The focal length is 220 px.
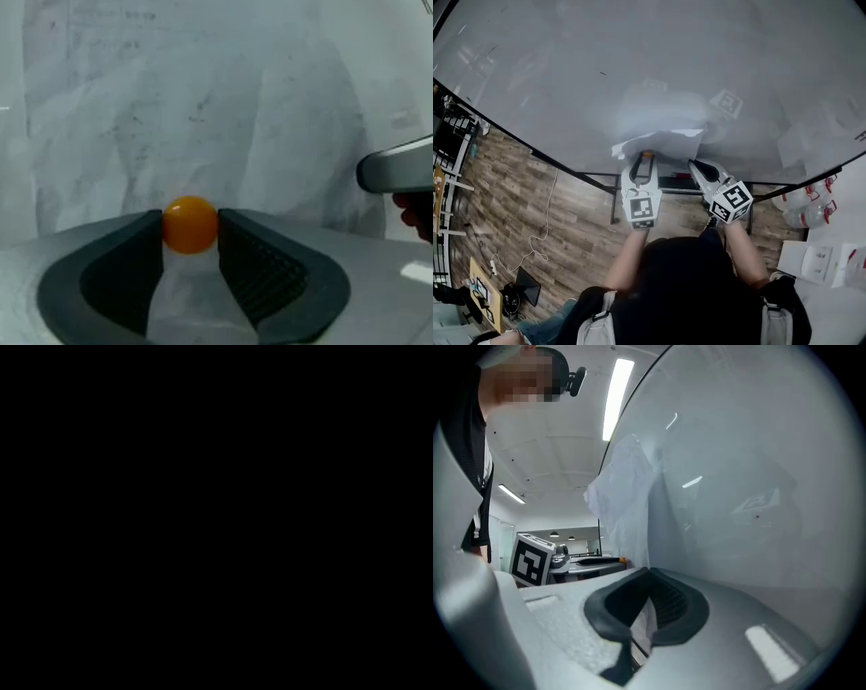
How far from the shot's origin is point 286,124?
0.466 feet

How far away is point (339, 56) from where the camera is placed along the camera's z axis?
0.17m

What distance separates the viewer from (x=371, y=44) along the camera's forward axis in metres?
0.19

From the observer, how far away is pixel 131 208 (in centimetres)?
11.5

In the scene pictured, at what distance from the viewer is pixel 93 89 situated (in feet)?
0.33

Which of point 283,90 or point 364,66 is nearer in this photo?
point 283,90

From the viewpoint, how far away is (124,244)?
0.270ft

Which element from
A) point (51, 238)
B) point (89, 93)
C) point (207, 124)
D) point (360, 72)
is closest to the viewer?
point (51, 238)

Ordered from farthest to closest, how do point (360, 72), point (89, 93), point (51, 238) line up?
point (360, 72) → point (89, 93) → point (51, 238)

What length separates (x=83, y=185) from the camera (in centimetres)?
10.6

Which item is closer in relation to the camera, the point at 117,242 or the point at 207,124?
the point at 117,242

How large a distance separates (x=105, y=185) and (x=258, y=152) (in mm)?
93

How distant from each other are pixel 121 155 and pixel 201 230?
6.0 centimetres

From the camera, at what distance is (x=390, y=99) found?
20.2 cm

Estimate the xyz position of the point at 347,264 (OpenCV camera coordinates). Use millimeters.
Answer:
(40, 30, 64)

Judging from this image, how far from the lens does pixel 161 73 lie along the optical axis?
0.11 meters

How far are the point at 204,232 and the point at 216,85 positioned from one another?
0.09 metres

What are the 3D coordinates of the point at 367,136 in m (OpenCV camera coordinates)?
(0.140, -0.025, 0.182)

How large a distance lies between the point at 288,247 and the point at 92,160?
0.10 metres

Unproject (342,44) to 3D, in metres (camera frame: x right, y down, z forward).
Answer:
(0.128, -0.116, 0.173)

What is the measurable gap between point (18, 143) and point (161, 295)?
4.76 inches

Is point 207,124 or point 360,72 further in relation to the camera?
point 360,72

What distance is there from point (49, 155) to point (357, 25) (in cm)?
30.7
